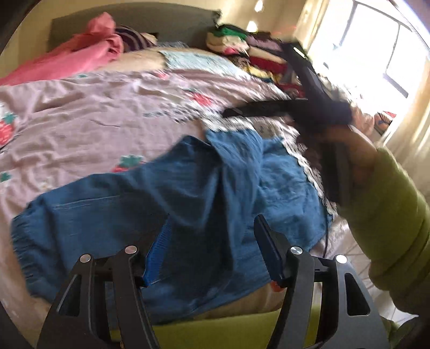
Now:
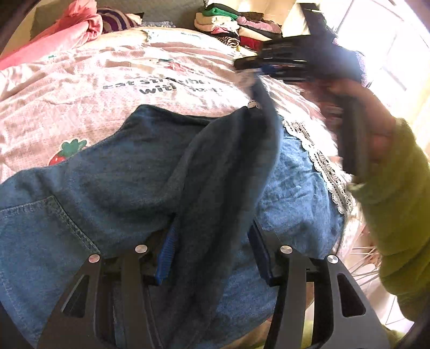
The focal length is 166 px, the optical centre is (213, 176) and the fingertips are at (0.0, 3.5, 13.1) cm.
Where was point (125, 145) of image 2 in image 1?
[176, 163]
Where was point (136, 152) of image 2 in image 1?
[184, 168]
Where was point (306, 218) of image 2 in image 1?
[298, 213]
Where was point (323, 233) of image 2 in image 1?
[313, 225]
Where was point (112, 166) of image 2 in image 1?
[171, 176]
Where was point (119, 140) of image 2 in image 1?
[170, 159]
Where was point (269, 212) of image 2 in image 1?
[270, 208]
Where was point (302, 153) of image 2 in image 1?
[298, 169]
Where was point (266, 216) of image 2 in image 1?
[268, 210]
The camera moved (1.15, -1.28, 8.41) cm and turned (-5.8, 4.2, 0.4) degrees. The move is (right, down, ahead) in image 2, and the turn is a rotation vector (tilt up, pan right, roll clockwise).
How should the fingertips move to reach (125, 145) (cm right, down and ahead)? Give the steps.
Match in image 1: (176, 163)
Lens distortion: too large to triangulate
Estimated depth: about 13.1 cm
Right of the camera: about -7.8 cm
Down from the camera: about -2.8 cm
Offset = (right, down, depth) - fingertips = (-7.8, -2.8, 13.1) - (0.0, 3.5, 13.1) = (-7.8, -6.3, 0.0) cm
Is that point where the fingertips would close? no
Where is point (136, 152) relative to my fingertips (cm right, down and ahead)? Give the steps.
Match in image 1: (184, 168)
Lens distortion: too large to triangulate
Estimated depth: about 13.1 cm
Right of the camera: about -6.6 cm
Down from the camera: about -2.1 cm
Offset = (right, down, depth) - fingertips = (-6.6, -2.1, 13.1) - (0.0, 3.5, 13.1) = (-6.6, -5.6, 0.0) cm
Is that point where the fingertips would close? no
